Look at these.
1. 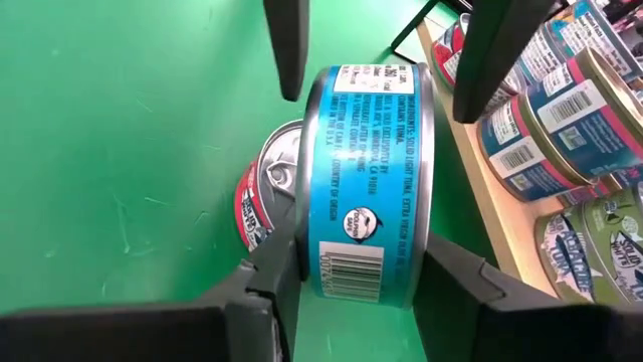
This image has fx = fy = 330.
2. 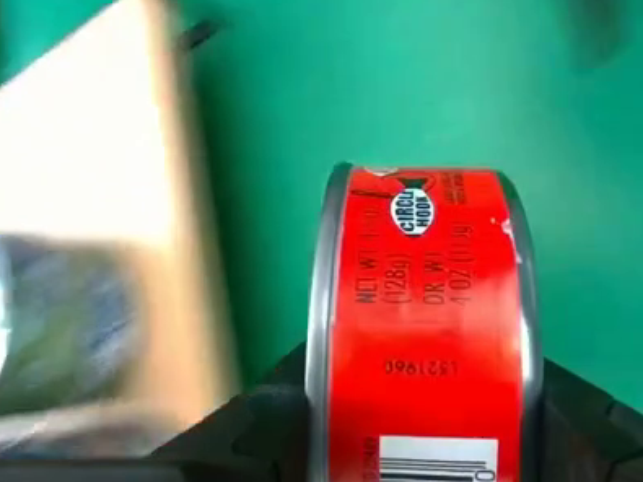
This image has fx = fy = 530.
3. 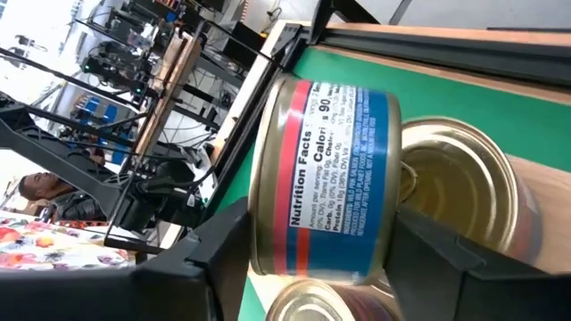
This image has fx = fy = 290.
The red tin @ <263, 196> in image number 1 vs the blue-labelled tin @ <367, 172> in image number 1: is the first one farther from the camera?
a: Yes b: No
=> a: Yes
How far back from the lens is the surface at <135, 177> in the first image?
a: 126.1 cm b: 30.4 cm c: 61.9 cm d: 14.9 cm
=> d: 14.9 cm
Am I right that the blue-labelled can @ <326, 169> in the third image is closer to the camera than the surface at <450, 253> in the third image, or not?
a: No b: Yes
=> a: No
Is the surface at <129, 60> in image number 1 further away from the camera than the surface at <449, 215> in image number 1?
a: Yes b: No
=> b: No
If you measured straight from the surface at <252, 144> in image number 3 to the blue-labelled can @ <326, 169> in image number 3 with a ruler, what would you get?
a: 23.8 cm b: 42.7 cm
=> b: 42.7 cm
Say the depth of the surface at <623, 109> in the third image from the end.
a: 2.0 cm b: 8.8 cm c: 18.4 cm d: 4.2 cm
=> c: 18.4 cm
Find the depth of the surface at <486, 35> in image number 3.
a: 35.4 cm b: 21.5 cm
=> b: 21.5 cm
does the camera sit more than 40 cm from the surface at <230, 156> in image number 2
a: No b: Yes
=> a: No
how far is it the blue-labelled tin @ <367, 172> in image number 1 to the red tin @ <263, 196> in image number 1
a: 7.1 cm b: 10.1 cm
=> a: 7.1 cm
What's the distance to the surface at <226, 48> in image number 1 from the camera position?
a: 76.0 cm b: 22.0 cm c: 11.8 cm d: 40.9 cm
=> b: 22.0 cm
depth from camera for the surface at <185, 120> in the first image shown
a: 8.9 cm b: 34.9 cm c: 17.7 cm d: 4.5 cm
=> c: 17.7 cm
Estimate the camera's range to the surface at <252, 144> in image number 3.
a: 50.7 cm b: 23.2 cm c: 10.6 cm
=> a: 50.7 cm
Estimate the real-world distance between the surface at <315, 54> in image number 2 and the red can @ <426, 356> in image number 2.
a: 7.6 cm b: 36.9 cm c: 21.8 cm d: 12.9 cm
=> c: 21.8 cm
